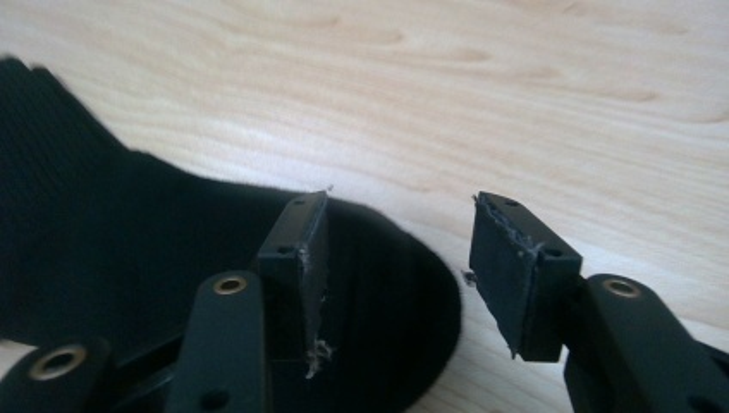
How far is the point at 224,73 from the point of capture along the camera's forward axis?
0.694ft

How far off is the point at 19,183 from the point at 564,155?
0.26m

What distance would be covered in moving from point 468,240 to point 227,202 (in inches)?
4.17

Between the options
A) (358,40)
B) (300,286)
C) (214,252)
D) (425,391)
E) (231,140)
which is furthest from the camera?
(358,40)

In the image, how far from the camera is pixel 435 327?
123 mm

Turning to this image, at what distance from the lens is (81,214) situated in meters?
0.17

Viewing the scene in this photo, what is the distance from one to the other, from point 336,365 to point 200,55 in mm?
195

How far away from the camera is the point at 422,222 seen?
15.8 centimetres

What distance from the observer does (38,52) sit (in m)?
0.23

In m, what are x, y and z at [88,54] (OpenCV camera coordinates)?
(-0.169, -0.093, 0.227)

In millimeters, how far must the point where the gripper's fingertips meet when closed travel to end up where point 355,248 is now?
36

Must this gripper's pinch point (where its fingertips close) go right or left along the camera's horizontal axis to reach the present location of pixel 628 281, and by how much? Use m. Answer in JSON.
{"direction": "right", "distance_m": 0.040}

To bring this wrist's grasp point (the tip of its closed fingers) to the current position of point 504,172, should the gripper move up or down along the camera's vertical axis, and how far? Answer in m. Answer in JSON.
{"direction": "up", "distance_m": 0.022}

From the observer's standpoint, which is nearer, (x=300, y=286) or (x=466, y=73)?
(x=300, y=286)

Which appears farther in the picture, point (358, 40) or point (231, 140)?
point (358, 40)

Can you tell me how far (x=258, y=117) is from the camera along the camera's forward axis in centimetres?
19.3

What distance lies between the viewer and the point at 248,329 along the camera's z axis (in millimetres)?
58

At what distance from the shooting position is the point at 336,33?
225 millimetres

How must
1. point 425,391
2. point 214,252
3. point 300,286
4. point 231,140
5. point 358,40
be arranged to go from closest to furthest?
point 300,286 < point 425,391 < point 214,252 < point 231,140 < point 358,40

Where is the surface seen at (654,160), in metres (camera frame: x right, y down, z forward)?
(0.131, -0.020, 0.168)

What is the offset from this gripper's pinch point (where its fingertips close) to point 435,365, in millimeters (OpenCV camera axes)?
(15, 45, 9)

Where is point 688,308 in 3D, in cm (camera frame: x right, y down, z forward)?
(11.8, 3.7, 13.5)

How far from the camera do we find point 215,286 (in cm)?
6.9

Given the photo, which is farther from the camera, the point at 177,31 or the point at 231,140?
the point at 177,31

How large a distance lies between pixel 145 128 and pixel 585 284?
20.6cm

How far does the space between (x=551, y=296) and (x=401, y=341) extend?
60 millimetres

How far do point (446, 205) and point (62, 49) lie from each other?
0.25 m
